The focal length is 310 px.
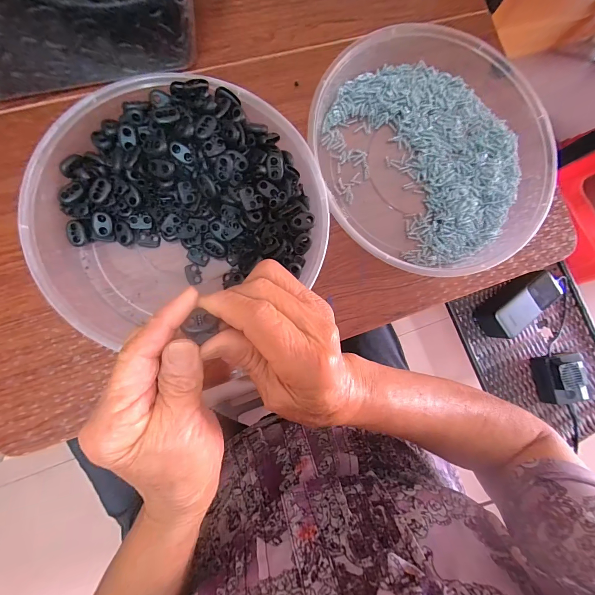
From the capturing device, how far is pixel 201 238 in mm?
270

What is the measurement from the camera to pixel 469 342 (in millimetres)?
538

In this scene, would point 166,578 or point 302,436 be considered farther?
point 302,436

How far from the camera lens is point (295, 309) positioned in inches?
6.92

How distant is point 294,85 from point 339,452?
0.36 m

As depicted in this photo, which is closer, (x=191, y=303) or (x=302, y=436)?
(x=191, y=303)

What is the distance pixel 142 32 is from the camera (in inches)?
9.76

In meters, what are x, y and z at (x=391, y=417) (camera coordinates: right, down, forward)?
(0.068, 0.087, 0.224)

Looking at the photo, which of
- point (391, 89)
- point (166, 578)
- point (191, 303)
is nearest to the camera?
point (191, 303)

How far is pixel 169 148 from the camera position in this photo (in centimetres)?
24.3

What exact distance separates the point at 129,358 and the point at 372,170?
0.27 metres

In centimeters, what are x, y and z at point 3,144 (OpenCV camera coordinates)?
(-25.9, -13.5, 27.3)

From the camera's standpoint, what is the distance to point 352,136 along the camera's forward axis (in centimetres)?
30.8

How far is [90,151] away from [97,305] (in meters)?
0.13

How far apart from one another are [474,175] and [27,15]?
0.38m

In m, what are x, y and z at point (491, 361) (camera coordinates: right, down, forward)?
(0.341, 0.113, 0.546)

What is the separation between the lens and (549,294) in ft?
1.75

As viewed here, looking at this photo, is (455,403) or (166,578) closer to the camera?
(166,578)

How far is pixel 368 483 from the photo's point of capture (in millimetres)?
247

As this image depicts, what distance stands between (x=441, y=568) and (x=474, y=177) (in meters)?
0.32

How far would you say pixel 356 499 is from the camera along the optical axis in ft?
0.78

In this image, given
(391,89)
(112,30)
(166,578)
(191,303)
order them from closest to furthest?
(191,303) < (166,578) < (112,30) < (391,89)

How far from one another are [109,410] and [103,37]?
278mm
